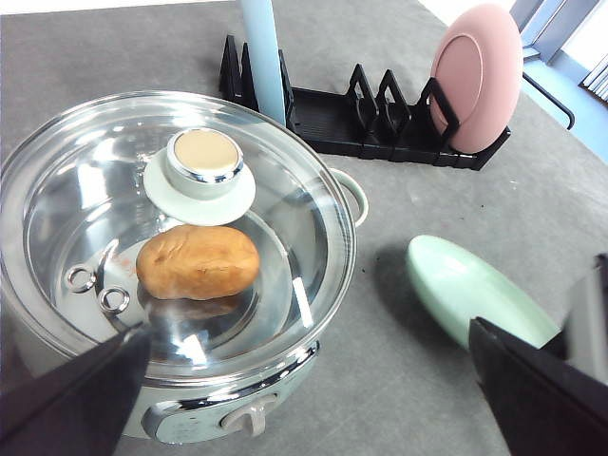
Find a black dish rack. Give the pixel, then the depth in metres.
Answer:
(381, 128), 0.641 metres

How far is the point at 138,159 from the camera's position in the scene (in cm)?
36.9

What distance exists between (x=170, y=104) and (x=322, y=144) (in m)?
0.265

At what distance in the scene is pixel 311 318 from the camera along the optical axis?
29.3cm

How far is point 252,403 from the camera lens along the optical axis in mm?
272

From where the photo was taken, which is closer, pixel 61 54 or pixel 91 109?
pixel 91 109

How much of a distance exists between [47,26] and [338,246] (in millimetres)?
531

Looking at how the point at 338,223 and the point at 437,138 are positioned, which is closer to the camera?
the point at 338,223

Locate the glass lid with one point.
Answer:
(77, 191)

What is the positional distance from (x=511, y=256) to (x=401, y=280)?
19.1cm

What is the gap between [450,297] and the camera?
48.2 cm

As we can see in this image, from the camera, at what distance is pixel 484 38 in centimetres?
55.1

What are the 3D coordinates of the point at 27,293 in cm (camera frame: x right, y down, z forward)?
(-16.6, 3.8, 24.9)

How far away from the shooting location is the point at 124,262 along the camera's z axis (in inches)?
14.93

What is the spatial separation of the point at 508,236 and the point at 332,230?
38.2cm

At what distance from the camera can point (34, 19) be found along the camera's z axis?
0.578 metres

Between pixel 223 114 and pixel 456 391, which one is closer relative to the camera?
pixel 223 114

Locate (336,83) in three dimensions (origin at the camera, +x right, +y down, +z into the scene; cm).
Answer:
(3.4, -24.3, 72.9)

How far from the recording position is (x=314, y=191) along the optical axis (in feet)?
1.222
